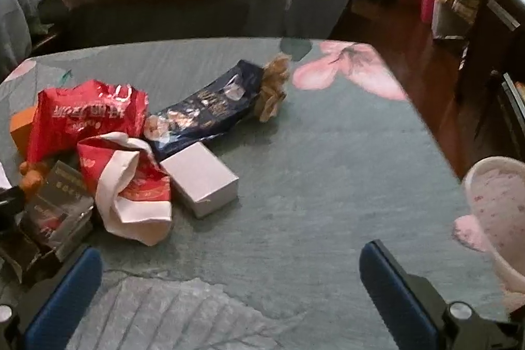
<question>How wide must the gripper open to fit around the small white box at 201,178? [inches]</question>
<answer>1.6</answer>
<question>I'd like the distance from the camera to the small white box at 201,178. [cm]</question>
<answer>21.6</answer>
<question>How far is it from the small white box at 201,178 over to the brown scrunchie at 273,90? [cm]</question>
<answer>11.5</answer>
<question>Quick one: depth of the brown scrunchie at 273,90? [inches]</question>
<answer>11.1</answer>
